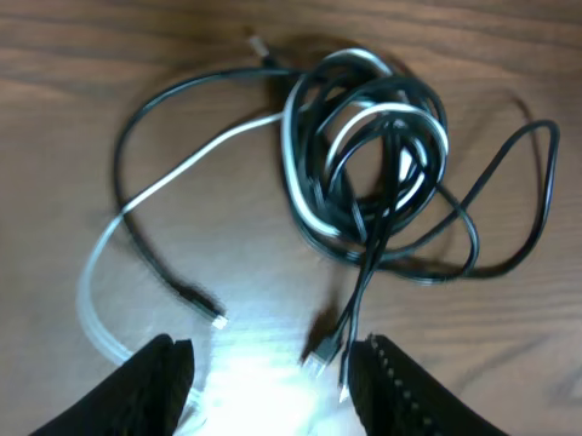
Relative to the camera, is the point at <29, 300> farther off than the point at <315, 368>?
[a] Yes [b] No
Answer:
[b] No
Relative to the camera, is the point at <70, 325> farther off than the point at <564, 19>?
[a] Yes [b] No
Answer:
[b] No
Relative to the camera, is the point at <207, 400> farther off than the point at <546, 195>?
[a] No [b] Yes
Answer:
[a] No
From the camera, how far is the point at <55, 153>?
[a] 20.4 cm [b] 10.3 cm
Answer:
[a] 20.4 cm
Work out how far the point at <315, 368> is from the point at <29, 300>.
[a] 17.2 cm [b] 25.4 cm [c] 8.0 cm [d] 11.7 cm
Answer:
[a] 17.2 cm
